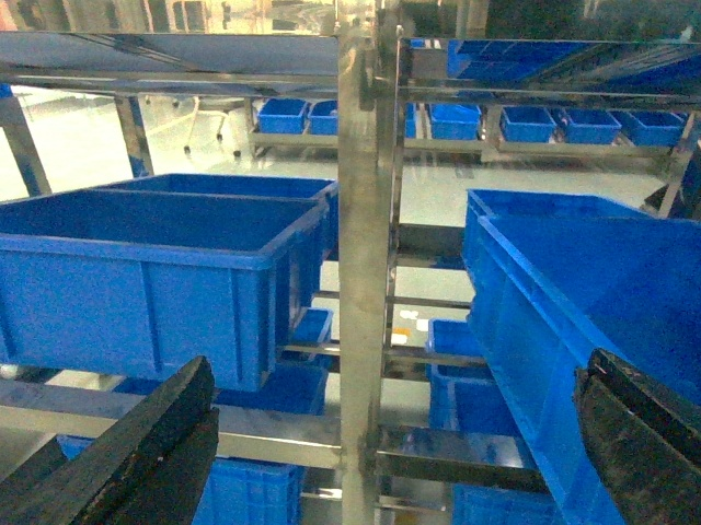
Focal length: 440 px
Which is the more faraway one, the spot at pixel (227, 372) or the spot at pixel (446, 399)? The spot at pixel (446, 399).
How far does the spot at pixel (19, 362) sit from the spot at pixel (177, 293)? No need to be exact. 25cm.
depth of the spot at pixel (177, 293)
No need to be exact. 48cm.
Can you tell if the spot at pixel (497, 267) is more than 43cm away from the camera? Yep.
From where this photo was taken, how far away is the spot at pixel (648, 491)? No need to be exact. 8cm.
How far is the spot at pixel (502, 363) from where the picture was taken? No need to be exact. 54cm.
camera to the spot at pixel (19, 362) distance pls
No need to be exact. 55cm.
